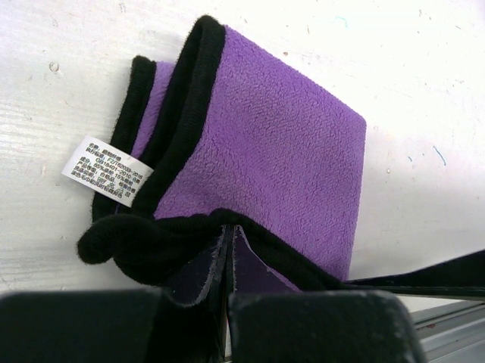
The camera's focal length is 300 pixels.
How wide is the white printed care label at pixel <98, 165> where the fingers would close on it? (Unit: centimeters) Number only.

2.0

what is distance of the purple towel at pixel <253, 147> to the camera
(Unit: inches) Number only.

6.0

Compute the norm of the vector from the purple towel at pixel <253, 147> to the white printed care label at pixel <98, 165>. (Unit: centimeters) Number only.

7.3

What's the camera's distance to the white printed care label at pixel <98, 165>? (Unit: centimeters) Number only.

12.8

